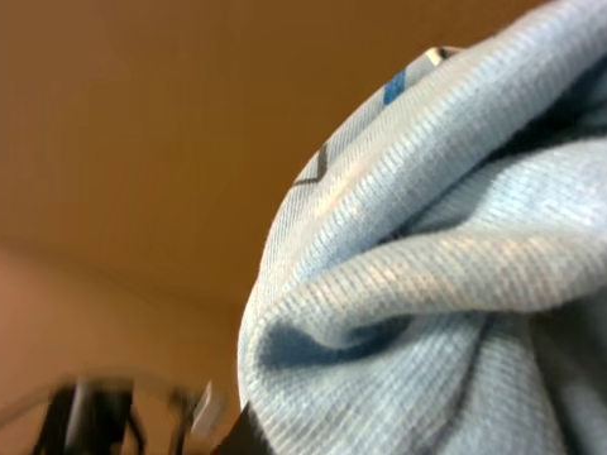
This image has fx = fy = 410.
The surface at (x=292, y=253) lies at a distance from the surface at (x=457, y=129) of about 1.4 in.
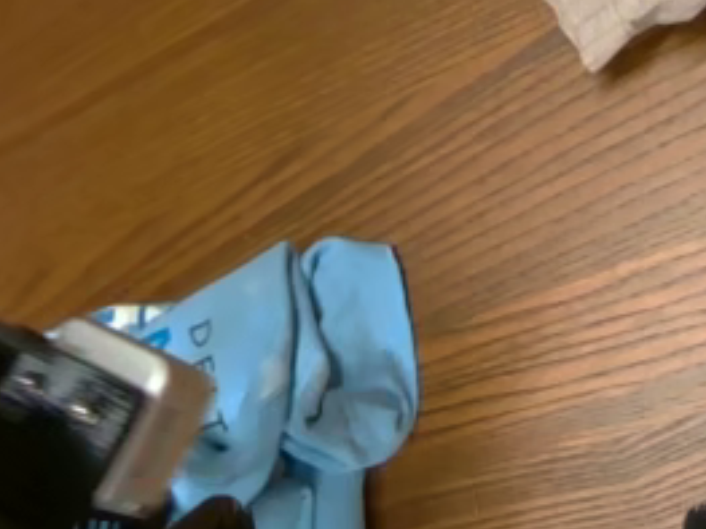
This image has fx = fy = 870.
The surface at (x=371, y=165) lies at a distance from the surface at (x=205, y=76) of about 4.9 in.
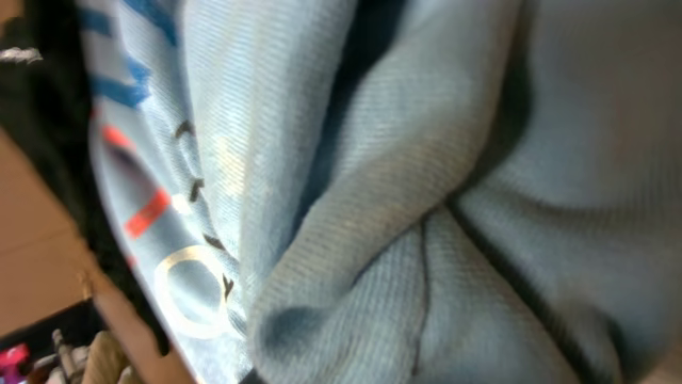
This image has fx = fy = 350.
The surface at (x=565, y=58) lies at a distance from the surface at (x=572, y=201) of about 1.1 in.
